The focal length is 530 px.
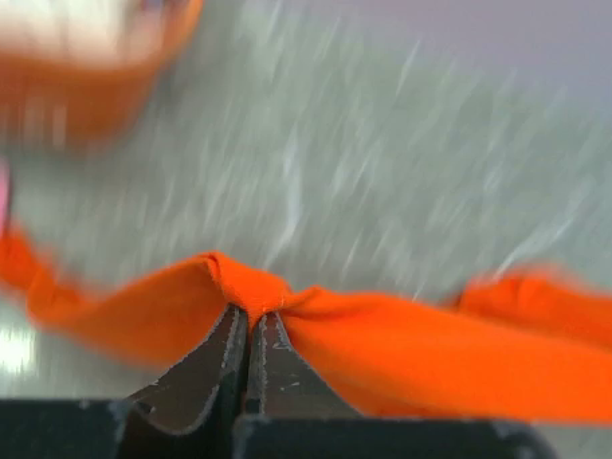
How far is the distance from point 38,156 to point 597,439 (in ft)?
2.185

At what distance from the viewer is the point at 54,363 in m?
0.389

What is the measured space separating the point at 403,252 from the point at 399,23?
0.896 ft

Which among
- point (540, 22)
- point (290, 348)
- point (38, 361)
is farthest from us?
point (540, 22)

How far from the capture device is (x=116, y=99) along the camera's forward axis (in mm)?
353

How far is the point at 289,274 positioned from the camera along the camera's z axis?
0.504 m

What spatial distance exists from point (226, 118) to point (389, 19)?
0.787ft

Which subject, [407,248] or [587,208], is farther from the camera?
[587,208]

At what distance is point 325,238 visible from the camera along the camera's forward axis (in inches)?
21.14

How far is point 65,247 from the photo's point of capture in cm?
42.1

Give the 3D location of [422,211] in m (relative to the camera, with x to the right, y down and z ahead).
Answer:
(0.131, -0.020, 0.607)

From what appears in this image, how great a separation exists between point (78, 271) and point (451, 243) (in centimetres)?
40.1

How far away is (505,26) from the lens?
640mm

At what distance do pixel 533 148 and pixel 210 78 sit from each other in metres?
0.454

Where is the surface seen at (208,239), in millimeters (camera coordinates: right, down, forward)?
(-90, 9, 480)

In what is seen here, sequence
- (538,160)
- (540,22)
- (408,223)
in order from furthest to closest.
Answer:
(538,160)
(540,22)
(408,223)

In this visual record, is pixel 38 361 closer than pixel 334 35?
Yes

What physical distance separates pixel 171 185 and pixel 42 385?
20.2 centimetres

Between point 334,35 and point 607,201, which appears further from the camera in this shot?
point 607,201

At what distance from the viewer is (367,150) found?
600 millimetres

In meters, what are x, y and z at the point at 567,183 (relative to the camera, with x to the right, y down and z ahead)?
(0.358, -0.063, 0.743)

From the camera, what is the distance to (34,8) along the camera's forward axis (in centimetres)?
33.2

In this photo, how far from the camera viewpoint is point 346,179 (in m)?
0.575
